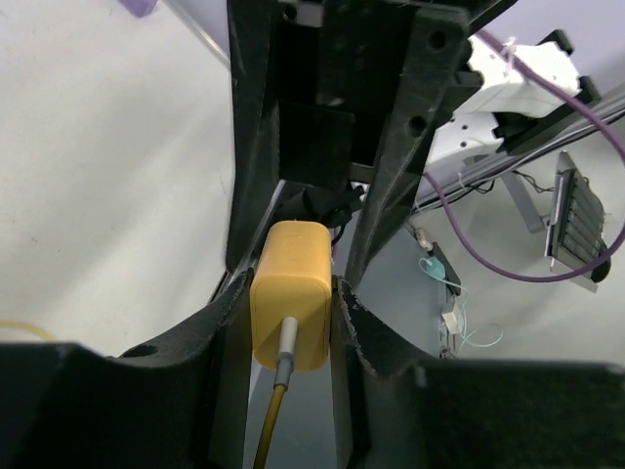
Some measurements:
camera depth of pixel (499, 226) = 38.3 inches
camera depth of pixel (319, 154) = 8.1 inches
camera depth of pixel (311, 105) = 7.5 inches
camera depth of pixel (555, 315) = 38.3 inches
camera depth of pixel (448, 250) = 41.2 inches
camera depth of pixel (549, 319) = 38.7 inches
